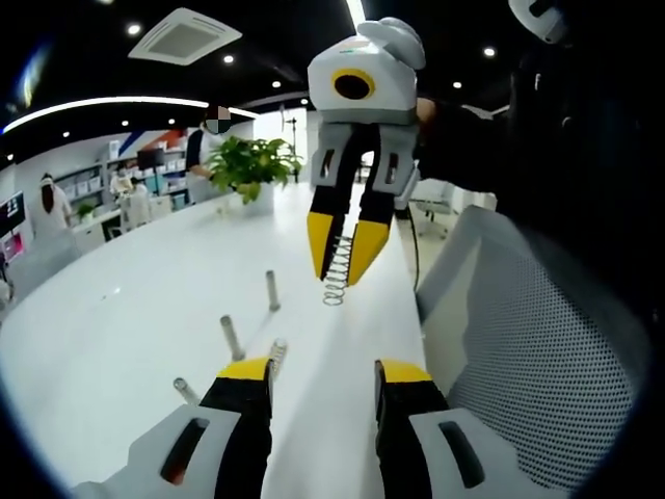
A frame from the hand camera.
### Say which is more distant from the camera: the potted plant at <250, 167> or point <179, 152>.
point <179, 152>

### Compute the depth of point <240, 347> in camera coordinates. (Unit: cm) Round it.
about 23 cm

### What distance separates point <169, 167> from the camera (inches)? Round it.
about 141 in

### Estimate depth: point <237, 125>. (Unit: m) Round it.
about 4.58 m

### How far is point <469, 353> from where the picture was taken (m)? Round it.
about 0.19 m

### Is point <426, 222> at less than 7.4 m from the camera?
yep

